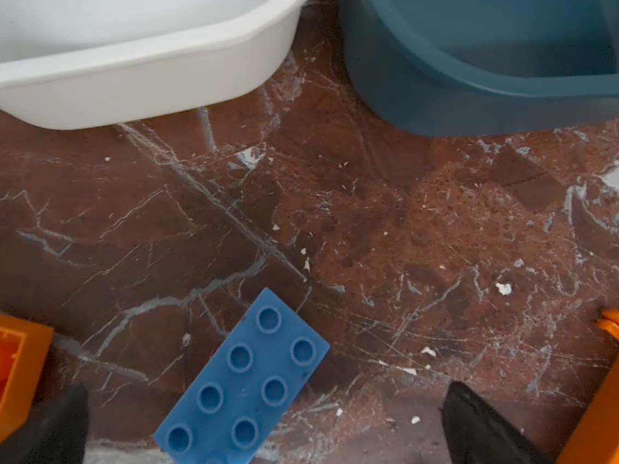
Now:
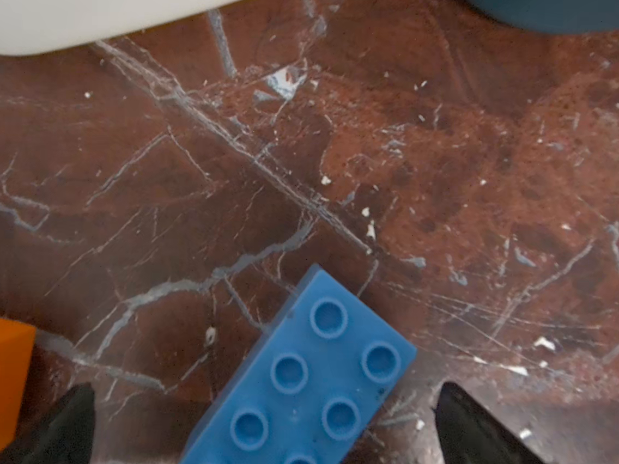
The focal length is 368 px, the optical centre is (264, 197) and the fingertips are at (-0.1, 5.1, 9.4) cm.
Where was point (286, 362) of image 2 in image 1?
[238, 350]
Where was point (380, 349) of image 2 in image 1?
[303, 342]
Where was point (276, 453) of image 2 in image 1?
[228, 418]
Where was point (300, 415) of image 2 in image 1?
[247, 393]
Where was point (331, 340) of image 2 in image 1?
[269, 334]
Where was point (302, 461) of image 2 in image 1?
[246, 421]
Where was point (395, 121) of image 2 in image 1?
[326, 188]
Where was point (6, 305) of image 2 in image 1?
[30, 312]
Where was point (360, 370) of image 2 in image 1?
[289, 356]
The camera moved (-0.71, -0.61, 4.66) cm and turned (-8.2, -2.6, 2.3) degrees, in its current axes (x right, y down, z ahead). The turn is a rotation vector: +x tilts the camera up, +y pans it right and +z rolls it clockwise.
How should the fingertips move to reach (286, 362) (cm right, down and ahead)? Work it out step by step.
Same point in image 1: (238, 350)
Lens distortion: small
Corrected for the turn = (238, 350) rotated by (8.2, 2.6, -2.3) degrees = (260, 292)
Parallax in y = 292 − 362 = -70 px
Pixels from centre = 292 − 197 = 95 px
Depth = (focal length × move down − pixels from centre × move ahead) ÷ parallax = (368 × (-0.61) − 95 × 4.66) ÷ (-70) = (-224.48 − 442.7) ÷ (-70) = -667.18 ÷ (-70) = 9.5 cm
Right of the camera ≈ 0.6 cm
Down from the camera ≈ 4.0 cm
Offset = (right, down, depth) − fingertips = (0.6, 4.0, 9.5) − (-0.1, 5.1, 9.4) = (0.7, -1.1, 0.1) cm
Between the fingers? maybe
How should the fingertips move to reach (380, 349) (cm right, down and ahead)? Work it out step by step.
Same point in image 1: (303, 342)
Lens distortion: small
Corrected for the turn = (303, 342) rotated by (8.2, 2.6, -2.3) degrees = (322, 283)
Parallax in y = 283 − 349 = -66 px
Pixels from centre = 283 − 197 = 86 px
Depth = (focal length × move down − pixels from centre × move ahead) ÷ parallax = (368 × (-0.61) − 86 × 4.66) ÷ (-66) = (-224.48 − 400.76) ÷ (-66) = -625.24 ÷ (-66) = 9.5 cm
Right of the camera ≈ 3.0 cm
Down from the camera ≈ 3.7 cm
Offset = (right, down, depth) − fingertips = (3.0, 3.7, 9.5) − (-0.1, 5.1, 9.4) = (3.1, -1.4, 0.1) cm
Between the fingers? maybe
